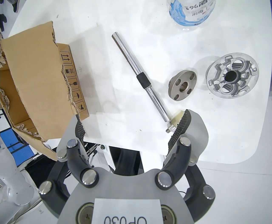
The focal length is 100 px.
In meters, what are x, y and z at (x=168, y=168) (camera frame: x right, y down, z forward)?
(0.024, 0.038, 0.064)

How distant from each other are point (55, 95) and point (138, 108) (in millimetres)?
186

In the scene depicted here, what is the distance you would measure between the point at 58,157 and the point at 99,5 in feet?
1.012

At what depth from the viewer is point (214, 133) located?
205 mm

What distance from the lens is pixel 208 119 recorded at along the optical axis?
20.2 centimetres

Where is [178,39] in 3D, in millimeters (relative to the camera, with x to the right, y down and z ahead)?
(88, -127, 177)

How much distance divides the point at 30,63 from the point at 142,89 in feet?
0.757

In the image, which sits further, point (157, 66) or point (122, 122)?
point (122, 122)

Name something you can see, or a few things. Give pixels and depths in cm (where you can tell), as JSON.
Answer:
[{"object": "metal rod", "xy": [141, 78], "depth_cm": 22.3}, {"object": "round steel flange", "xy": [182, 85], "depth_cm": 17.7}, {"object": "water bottle", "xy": [191, 12]}, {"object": "toothed metal hub", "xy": [232, 76], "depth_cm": 11.4}]

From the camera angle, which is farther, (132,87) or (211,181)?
(211,181)

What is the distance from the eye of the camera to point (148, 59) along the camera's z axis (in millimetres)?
215

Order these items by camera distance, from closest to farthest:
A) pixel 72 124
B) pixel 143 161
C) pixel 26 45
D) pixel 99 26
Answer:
1. pixel 72 124
2. pixel 26 45
3. pixel 99 26
4. pixel 143 161

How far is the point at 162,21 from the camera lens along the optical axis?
176 mm

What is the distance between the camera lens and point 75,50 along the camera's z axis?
296 millimetres

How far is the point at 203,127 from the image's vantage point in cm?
8.6

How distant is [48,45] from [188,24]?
0.223 metres

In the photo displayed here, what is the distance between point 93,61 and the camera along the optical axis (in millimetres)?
282

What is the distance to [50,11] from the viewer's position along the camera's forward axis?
283 mm
